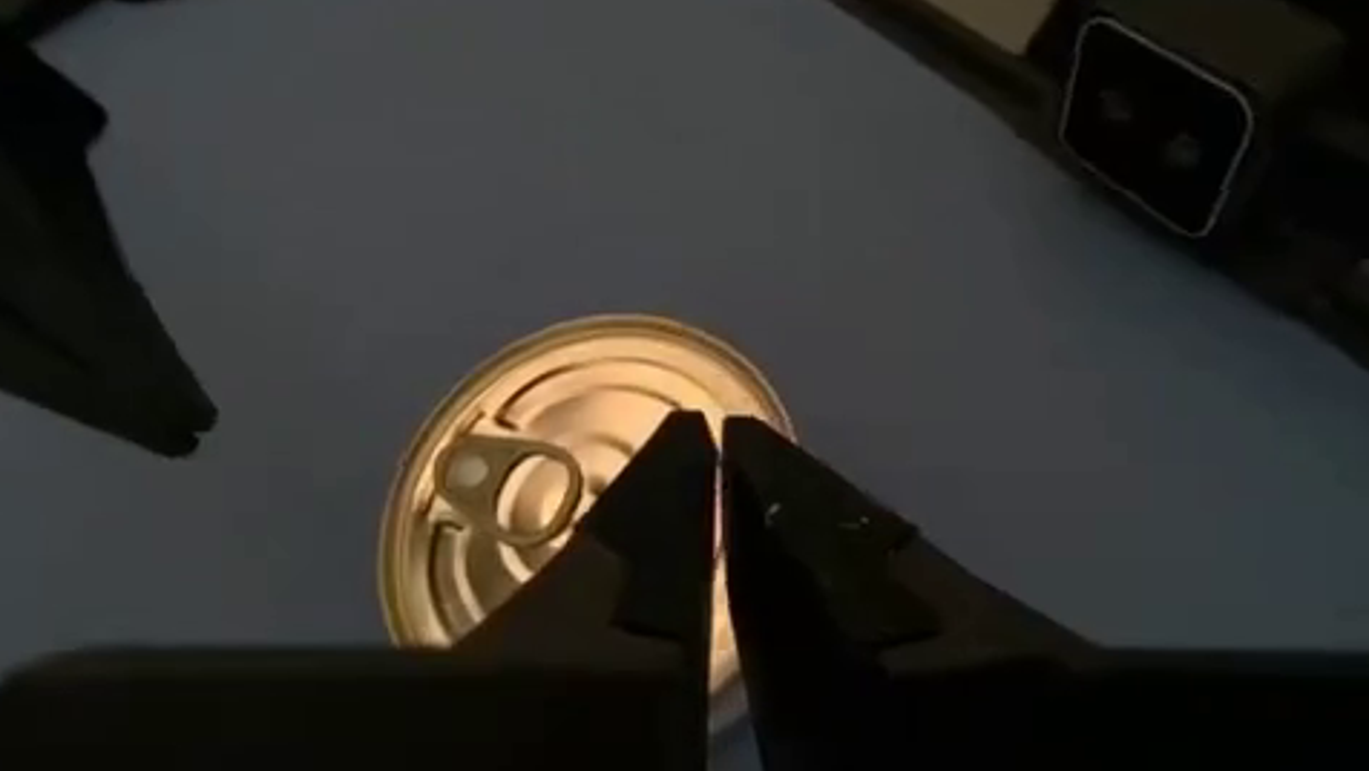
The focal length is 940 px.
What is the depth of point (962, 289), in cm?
22.9
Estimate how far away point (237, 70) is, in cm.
37.6
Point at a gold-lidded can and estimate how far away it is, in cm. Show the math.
Location: (530, 438)
Edge pixels: (379, 555), (726, 345)
Span in pixels = √((726 − 379)² + (555 − 345)²) = 406 px
Real span ≈ 8.2 cm
Depth = focal length × real span / span in pixels = 940 × 8.2 / 406 = 19.0 cm
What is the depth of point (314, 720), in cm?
3.5
